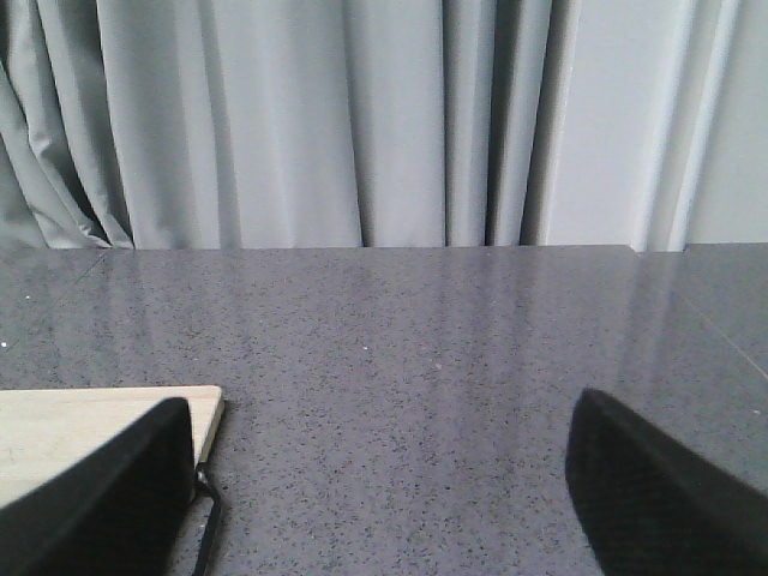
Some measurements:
**How far must the arm move sideways so the gripper is aligned with the cutting board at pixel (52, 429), in cm? Number only. Count right as positive.**
-23.6

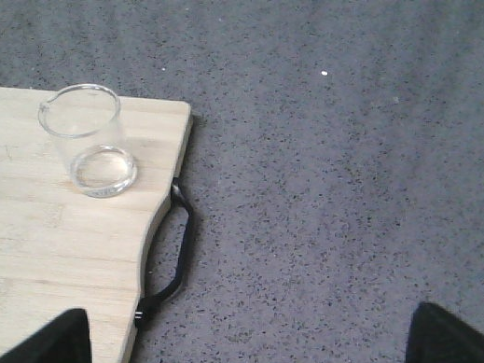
**How far must the arm move sideways so the gripper is aligned with the cutting board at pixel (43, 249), in cm? Number only. Positive means right.**
-13.2

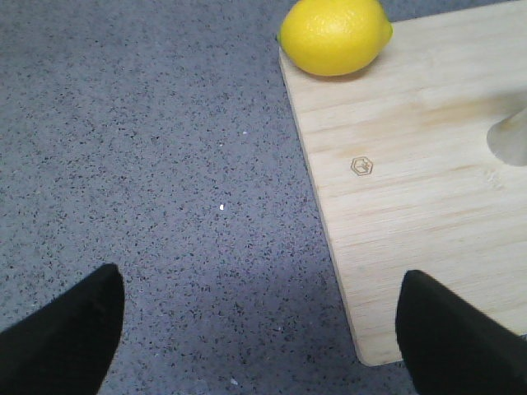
**How far must the arm move sideways so the gripper is aligned with the cutting board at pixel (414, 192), in cm? Number only. Positive means right.**
+11.8

